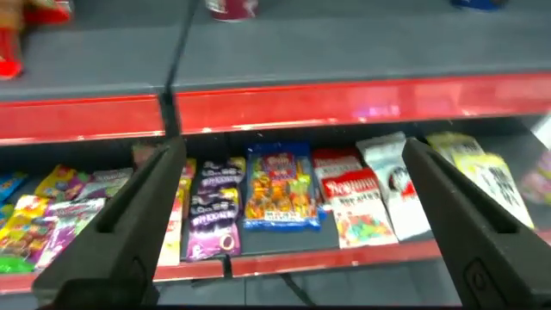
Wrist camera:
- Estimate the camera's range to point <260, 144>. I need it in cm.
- About 71.2cm from the camera.
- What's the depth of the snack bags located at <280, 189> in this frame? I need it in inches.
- The depth is 24.7in.
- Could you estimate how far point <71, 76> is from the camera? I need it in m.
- It's roughly 0.272m from the lens.
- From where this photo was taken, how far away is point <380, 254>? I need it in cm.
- Looks like 59.0cm.
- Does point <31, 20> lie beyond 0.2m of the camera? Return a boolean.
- true
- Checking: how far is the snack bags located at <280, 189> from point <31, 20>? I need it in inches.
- It's about 19.3in.
